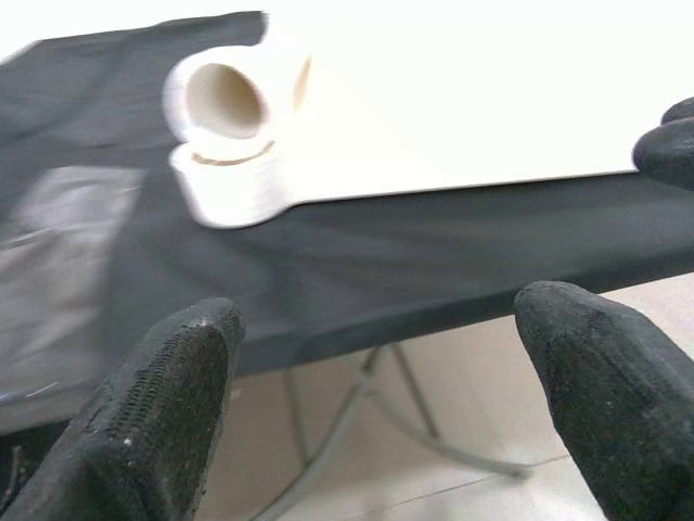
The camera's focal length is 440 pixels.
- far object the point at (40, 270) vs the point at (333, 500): the point at (333, 500)
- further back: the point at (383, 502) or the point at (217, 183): the point at (383, 502)
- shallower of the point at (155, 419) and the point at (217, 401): the point at (155, 419)
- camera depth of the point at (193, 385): 7.2 centimeters
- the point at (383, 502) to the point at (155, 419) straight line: 83.5 centimeters
